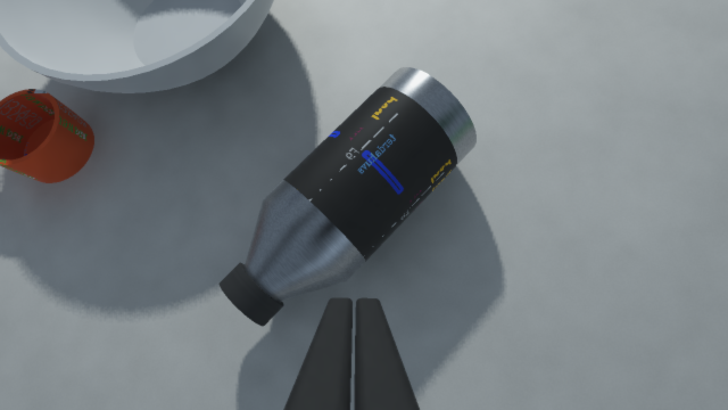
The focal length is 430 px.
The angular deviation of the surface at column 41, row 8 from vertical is 31°.
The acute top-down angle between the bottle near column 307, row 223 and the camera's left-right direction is 46°.
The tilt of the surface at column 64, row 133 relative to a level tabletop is 89°.
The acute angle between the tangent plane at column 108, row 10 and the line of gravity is 44°.
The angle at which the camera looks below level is 70°.
